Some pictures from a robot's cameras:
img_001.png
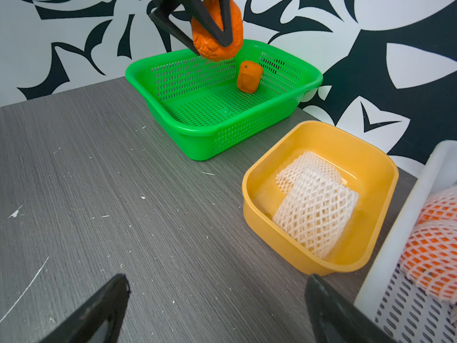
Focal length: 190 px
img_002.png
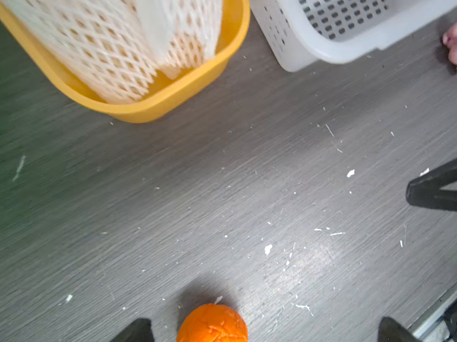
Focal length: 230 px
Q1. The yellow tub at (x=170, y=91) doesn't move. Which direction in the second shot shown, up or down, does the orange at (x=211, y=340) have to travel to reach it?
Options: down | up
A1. up

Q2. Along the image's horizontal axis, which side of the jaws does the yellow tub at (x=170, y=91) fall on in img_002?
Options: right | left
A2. left

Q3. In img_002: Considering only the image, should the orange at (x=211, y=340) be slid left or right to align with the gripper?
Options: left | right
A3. right

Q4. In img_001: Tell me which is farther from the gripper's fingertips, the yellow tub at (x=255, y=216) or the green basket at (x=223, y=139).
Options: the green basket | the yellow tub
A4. the green basket

